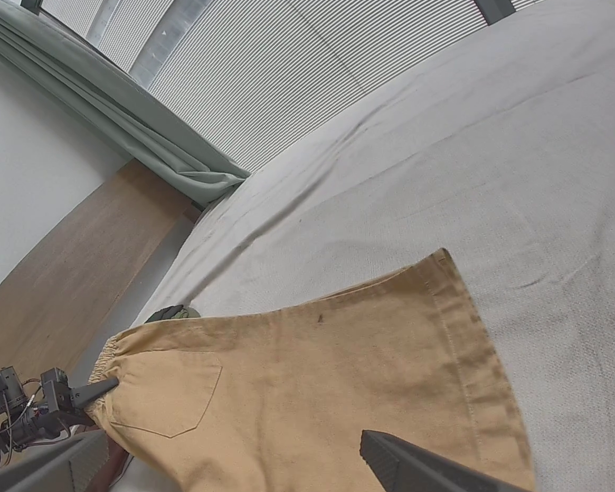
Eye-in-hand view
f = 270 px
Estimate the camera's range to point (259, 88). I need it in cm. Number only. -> 109.3
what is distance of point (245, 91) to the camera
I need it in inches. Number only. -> 43.3
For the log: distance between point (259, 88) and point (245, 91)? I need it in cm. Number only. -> 6.2
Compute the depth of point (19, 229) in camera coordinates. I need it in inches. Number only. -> 26.2
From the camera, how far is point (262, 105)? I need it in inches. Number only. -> 44.7
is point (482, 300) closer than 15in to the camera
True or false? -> True
